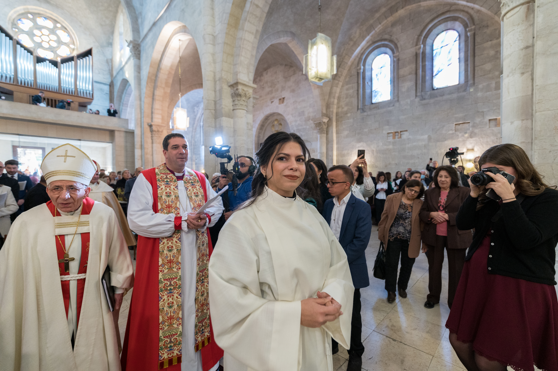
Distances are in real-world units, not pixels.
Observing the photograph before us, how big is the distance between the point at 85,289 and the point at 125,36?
1811 cm

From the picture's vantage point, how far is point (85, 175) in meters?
1.58

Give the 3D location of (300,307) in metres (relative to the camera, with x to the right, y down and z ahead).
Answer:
(0.08, 0.48, 0.97)

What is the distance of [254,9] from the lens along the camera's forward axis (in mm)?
7434

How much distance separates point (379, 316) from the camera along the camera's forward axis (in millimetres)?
2896

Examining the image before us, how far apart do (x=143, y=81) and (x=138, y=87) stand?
2.68 feet

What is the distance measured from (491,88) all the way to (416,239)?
28.7ft

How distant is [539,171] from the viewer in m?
2.77

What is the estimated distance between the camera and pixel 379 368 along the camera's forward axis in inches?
83.2

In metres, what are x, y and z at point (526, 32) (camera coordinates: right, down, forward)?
(2.88, -1.78, 2.86)

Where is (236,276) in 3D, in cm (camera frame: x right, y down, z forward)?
(-17, 36, 98)

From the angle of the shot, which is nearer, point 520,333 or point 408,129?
point 520,333

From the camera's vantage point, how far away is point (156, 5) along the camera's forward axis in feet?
36.8

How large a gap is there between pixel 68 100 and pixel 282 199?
17895 millimetres

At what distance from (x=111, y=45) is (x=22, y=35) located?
4572 millimetres

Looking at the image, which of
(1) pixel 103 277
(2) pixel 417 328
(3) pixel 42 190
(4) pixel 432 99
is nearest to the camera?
(1) pixel 103 277

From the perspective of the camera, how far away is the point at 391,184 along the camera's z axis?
823cm

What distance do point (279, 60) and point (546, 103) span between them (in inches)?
556

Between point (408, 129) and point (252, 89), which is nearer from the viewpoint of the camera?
point (252, 89)

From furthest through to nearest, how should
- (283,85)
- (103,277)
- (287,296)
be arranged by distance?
1. (283,85)
2. (103,277)
3. (287,296)

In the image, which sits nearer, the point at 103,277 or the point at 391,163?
the point at 103,277

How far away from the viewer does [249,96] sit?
25.7 ft

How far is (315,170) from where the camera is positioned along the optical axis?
2410 millimetres
